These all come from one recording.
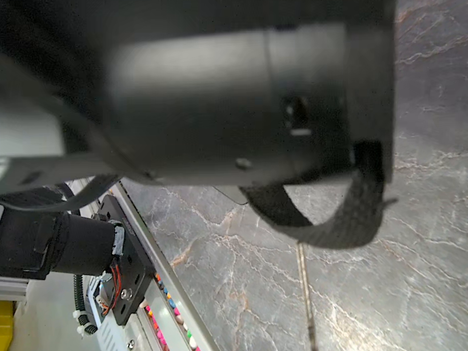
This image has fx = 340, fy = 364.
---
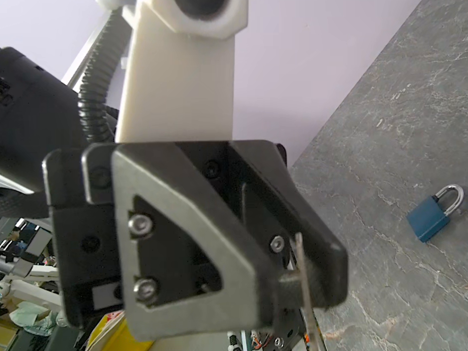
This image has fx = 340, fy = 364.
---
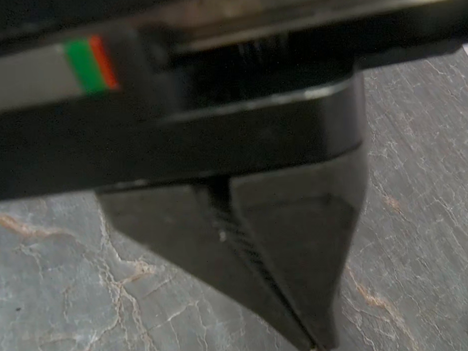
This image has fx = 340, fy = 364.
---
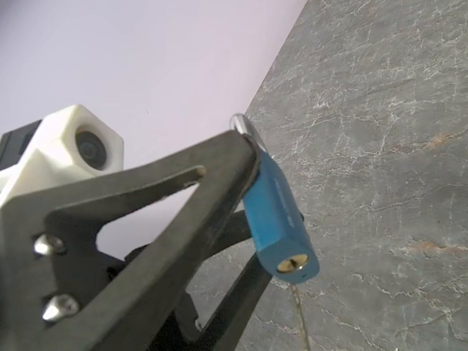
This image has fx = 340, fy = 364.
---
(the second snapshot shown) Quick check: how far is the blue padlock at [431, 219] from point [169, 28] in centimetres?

about 28.8 cm

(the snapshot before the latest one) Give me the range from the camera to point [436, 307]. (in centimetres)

about 30.0 cm

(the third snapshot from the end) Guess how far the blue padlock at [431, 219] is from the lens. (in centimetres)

about 30.1 cm

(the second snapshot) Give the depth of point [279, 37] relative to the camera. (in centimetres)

about 64.9 cm

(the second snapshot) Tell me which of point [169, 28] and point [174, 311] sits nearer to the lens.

point [174, 311]

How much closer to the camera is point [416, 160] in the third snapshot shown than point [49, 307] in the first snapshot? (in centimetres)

21.3 cm

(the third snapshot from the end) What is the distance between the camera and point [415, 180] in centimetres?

about 36.4 cm

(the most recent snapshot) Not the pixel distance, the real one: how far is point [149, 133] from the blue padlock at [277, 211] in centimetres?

about 56.2 cm

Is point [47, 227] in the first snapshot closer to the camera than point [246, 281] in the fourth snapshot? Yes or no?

no

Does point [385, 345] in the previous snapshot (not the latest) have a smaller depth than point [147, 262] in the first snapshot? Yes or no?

yes

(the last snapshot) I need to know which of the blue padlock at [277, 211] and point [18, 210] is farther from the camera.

point [18, 210]

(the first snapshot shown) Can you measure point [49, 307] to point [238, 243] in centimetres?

about 45.3 cm

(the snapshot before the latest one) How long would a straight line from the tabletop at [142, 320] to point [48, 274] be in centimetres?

about 6.5 cm

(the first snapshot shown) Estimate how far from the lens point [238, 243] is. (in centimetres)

about 29.2 cm

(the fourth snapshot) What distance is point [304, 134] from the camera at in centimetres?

about 47.0 cm

